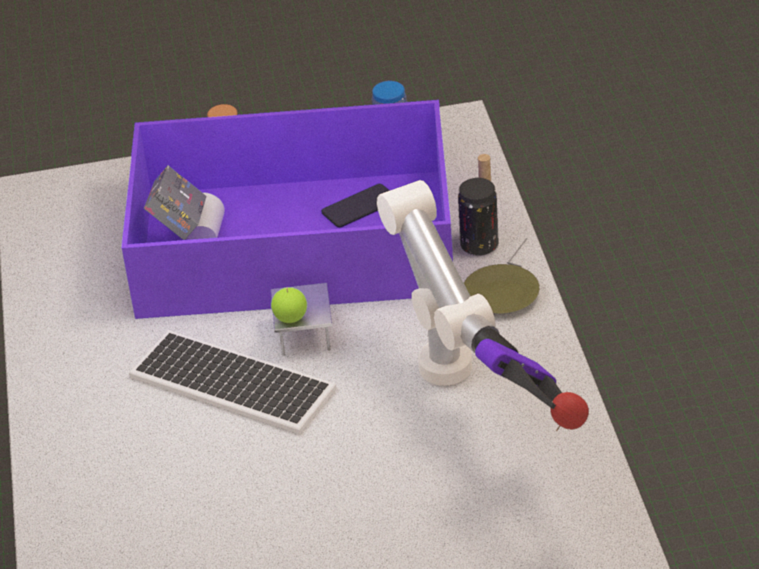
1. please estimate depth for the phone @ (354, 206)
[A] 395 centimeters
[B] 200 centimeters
A
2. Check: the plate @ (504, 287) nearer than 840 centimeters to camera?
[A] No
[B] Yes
B
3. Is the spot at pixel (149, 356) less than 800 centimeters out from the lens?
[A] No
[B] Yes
B
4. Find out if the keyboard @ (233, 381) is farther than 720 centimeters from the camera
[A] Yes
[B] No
B
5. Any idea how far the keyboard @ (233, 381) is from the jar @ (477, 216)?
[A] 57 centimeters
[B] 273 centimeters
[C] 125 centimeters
A
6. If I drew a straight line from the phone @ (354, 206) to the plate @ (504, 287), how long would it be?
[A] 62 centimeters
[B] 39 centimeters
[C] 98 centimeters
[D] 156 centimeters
B
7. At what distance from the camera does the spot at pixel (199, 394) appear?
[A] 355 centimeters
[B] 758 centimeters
A
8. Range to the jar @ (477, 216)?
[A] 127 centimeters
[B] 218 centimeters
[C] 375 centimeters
C
